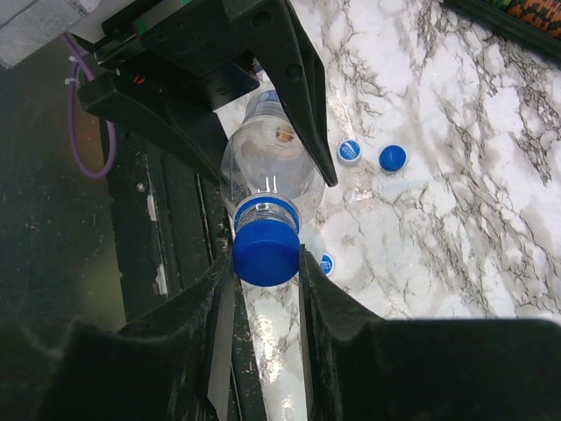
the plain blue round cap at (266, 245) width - 2.7 cm
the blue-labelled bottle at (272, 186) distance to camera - 17.8 cm
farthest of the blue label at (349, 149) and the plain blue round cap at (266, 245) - The blue label
